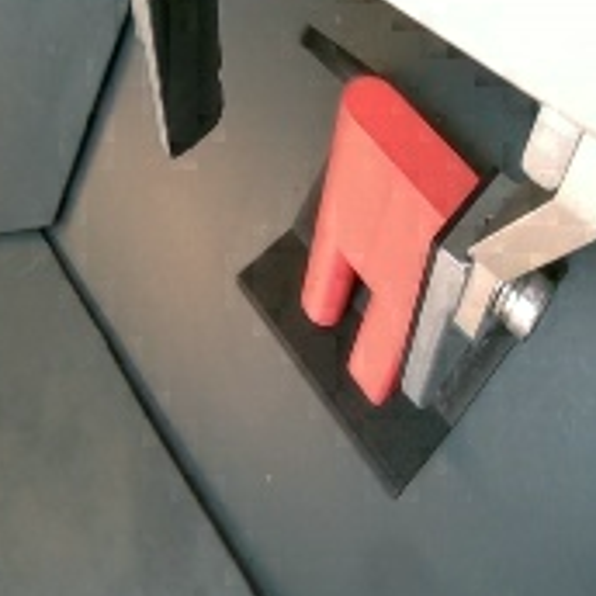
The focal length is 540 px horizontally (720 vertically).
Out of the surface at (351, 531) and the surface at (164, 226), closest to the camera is the surface at (351, 531).
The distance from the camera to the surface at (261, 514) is 0.338 meters.
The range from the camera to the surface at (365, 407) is 0.269 meters.
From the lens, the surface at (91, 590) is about 0.328 meters away.
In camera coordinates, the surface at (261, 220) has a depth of 0.327 meters.
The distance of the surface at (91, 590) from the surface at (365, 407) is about 0.200 meters.
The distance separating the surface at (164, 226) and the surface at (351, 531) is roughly 0.193 meters.
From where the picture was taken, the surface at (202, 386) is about 0.357 meters away.
